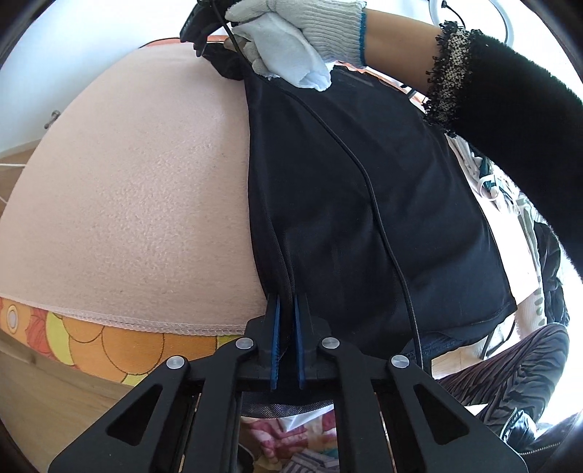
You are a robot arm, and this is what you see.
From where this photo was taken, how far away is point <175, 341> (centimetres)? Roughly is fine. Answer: It's about 11 centimetres away.
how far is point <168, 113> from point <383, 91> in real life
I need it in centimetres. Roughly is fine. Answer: My estimate is 41 centimetres.
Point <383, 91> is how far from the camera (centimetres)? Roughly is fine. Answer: That's 36 centimetres.
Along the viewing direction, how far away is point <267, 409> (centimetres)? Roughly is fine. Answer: The camera is 10 centimetres from point <267, 409>.
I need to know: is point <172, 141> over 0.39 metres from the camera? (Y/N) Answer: N
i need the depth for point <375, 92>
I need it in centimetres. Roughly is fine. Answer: It's roughly 34 centimetres from the lens.
